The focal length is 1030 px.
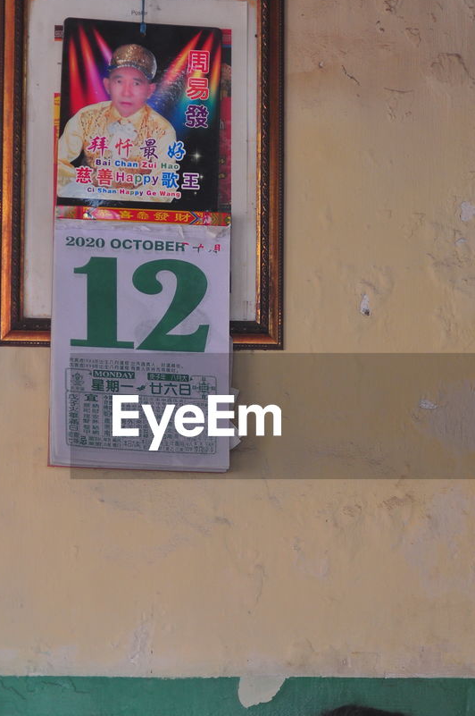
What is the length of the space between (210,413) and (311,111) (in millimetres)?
715

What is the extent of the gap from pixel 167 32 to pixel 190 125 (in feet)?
0.70

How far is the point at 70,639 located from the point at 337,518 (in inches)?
25.1

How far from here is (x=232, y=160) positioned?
7.58 ft

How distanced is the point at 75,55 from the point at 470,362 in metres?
1.11

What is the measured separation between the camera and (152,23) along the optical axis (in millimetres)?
2323

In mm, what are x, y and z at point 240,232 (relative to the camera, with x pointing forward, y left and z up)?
(2298, -6, 275)

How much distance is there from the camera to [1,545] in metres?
2.19

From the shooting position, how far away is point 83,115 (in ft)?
7.51

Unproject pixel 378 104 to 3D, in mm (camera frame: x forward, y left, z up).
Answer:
(2373, -315, 568)

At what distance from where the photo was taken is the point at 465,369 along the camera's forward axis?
2328 mm

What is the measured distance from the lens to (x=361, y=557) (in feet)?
7.40

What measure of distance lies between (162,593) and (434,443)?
685 millimetres

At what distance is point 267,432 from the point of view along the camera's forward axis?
7.46ft

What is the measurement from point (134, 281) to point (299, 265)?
37 cm

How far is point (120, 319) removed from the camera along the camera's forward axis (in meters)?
2.23

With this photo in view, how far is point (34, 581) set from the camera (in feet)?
7.17

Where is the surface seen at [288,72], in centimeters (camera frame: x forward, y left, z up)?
(235, -11, 64)
